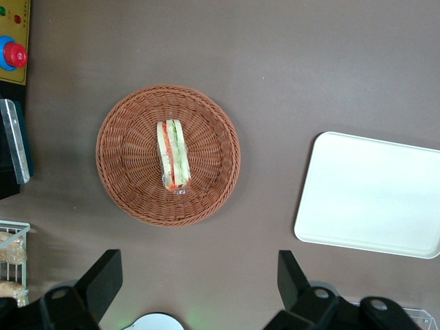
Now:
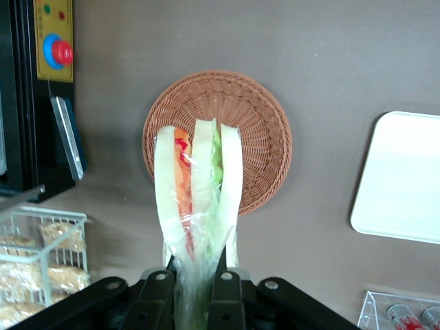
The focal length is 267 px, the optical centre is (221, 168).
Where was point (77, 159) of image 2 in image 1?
[23, 162]
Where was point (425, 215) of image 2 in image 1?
[357, 225]
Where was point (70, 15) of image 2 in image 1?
[27, 20]
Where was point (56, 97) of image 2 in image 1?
[5, 100]
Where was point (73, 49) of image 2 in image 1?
[27, 53]
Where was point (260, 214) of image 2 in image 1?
[211, 223]
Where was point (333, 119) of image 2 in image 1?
[278, 136]
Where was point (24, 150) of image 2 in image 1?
out of view
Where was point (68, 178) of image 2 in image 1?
[12, 182]
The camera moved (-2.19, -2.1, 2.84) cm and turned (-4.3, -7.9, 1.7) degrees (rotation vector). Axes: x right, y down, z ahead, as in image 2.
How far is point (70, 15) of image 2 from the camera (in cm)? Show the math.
Match in image 1: (27, 20)
Lens distortion: small
With the camera's turn undone = (27, 20) rotated by (4.3, 7.9, -1.7) degrees = (68, 12)
Shift in y = 12 - 15 = -3 px, too small to triangulate
Depth by eye: about 51.7 cm
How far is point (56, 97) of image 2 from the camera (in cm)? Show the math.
Match in image 1: (5, 100)
Lens distortion: small
With the camera's turn undone = (5, 100) rotated by (4.3, 7.9, -1.7) degrees = (55, 91)
Shift in y = 91 - 97 = -6 px, too small to triangulate
Depth by eye: about 49.1 cm
